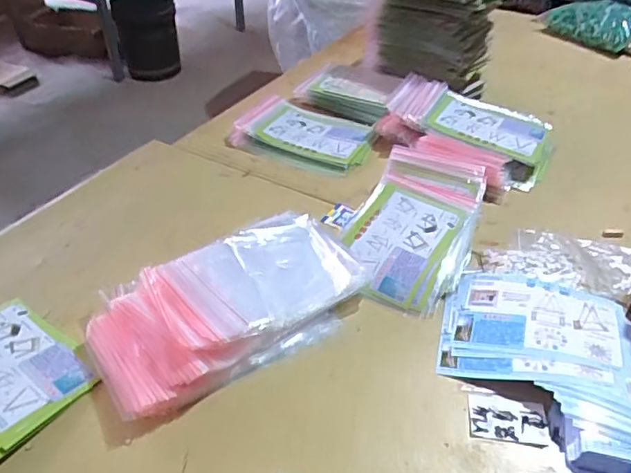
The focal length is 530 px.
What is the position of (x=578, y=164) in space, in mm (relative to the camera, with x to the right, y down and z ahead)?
(476, -130, 967)

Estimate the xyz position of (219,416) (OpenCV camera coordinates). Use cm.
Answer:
(-10.8, 20.2, 59.9)

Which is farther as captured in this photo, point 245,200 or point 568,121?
point 568,121

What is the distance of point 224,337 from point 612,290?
1.765 feet

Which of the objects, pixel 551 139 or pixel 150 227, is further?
pixel 551 139

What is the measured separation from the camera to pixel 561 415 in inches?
22.58

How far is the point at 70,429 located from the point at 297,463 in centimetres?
24.9

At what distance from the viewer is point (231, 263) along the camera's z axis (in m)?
0.731

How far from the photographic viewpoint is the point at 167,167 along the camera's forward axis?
3.228ft

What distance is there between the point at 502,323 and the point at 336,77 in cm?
69.5

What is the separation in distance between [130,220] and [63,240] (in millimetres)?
107

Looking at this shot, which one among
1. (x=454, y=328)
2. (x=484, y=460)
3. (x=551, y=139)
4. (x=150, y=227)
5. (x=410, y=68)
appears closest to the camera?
(x=484, y=460)

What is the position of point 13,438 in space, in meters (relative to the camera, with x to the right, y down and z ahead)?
(-0.317, 0.213, 0.561)

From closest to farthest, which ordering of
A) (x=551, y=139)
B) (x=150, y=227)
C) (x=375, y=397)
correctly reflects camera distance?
(x=375, y=397) < (x=150, y=227) < (x=551, y=139)

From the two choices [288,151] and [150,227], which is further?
[288,151]

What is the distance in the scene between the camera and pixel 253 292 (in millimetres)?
685

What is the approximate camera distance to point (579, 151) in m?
0.988

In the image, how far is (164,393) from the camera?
22.93 inches

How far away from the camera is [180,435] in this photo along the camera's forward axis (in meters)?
0.586

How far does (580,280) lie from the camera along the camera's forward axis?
73.1 centimetres

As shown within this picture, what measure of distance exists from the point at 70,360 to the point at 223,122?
577mm

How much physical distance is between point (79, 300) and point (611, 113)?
42.39 inches

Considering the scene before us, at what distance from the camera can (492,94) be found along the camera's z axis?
115.2 cm
